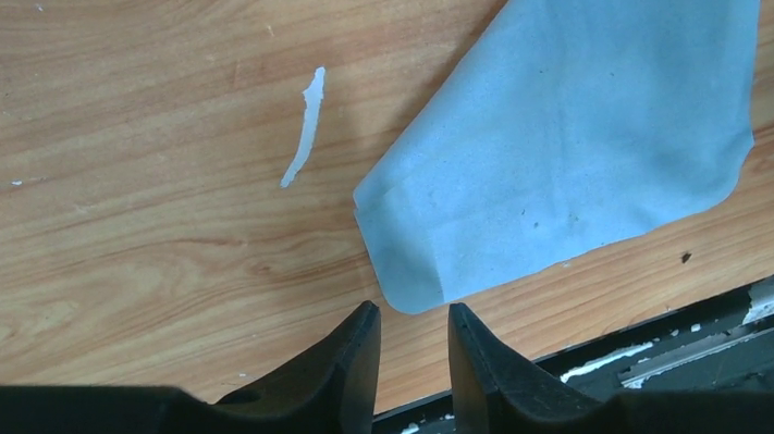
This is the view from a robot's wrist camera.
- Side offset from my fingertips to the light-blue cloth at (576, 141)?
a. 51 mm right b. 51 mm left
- a
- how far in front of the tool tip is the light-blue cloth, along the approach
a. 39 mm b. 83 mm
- a
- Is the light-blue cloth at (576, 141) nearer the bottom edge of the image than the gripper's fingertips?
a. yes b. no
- b
